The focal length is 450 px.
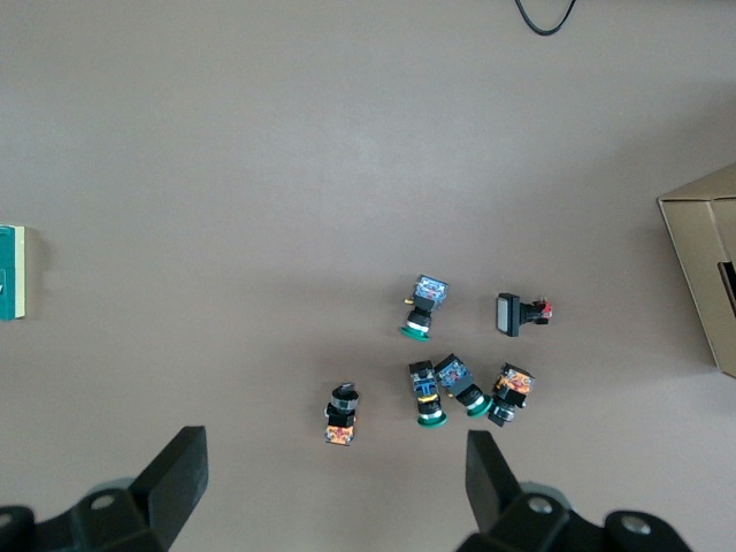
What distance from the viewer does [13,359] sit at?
0.599 metres

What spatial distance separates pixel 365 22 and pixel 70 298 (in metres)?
0.516

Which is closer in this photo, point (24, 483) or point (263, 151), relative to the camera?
point (263, 151)

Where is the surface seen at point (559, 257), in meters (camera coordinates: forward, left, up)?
(0.560, -0.238, 0.026)

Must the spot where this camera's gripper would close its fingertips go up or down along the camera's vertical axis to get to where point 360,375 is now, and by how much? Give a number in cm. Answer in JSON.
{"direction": "down", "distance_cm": 6.9}

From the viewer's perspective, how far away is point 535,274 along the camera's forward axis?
1.852 ft

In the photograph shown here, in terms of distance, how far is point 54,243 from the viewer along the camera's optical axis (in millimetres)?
574

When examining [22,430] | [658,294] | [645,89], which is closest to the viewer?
[645,89]

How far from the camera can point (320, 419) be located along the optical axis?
1.968 feet

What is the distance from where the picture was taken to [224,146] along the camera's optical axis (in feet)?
1.808

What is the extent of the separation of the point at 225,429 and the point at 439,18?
59.2cm

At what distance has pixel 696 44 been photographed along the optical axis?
0.521 meters

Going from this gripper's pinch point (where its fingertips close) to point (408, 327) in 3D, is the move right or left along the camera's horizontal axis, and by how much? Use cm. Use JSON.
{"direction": "right", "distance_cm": 5.8}

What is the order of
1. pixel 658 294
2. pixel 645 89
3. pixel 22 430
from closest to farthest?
pixel 645 89
pixel 658 294
pixel 22 430

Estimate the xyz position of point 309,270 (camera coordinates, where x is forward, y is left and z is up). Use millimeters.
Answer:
(571, 78, 9)

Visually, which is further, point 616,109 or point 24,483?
point 24,483

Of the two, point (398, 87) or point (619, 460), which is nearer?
point (398, 87)

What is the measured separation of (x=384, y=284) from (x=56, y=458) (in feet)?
1.711

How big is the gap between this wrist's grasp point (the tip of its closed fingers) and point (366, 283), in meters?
0.411

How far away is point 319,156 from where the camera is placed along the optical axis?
550 millimetres

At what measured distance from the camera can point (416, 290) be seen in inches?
21.60

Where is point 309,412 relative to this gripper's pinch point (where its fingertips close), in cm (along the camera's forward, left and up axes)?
(43.5, 7.1, -12.1)

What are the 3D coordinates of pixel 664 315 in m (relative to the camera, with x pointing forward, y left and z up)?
(0.568, -0.377, -0.049)

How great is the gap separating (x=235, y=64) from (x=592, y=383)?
60.8cm

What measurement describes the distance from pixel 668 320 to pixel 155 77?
0.715 metres

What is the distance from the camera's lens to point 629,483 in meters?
0.602

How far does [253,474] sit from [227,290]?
0.854 ft
